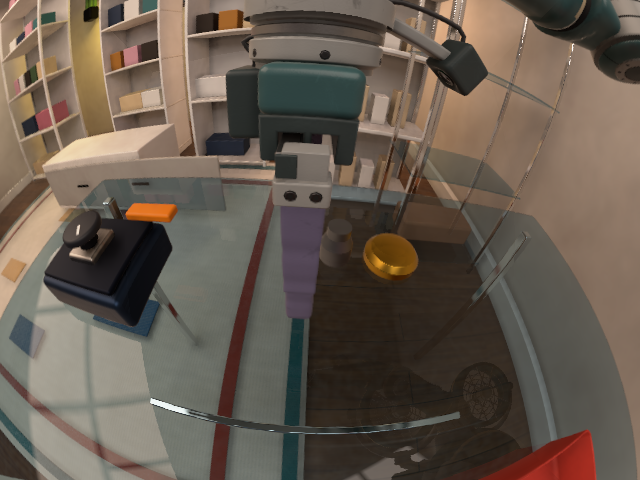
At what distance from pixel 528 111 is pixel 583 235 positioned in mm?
706

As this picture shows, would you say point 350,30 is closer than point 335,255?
Yes

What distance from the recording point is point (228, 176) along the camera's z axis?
1.738 metres

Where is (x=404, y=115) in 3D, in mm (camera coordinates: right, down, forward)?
(509, -750, 1305)

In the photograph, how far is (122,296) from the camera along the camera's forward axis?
169mm

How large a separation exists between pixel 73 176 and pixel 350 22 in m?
2.030

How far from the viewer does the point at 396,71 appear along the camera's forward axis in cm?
130.4

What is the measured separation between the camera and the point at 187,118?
2.038 metres

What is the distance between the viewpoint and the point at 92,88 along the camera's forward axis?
2.196 meters

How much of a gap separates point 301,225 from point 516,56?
5.079ft

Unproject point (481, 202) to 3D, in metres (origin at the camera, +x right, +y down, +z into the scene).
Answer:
(1.034, -0.240, 1.344)

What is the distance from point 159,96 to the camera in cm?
161.8

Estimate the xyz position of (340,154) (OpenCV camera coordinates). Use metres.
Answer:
(0.008, -0.034, 0.095)

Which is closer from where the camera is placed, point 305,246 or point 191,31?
point 305,246

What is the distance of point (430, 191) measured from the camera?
1900mm

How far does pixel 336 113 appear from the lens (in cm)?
8.3

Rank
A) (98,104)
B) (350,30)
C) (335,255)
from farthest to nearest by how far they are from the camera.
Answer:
(98,104) > (335,255) > (350,30)

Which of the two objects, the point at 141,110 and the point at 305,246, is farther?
the point at 141,110

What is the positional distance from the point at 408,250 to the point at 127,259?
0.997ft

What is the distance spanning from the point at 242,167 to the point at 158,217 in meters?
1.778

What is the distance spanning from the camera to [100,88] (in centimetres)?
224.0

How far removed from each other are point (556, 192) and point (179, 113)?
2.816 meters

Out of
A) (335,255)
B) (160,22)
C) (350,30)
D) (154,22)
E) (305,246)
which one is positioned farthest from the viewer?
(154,22)
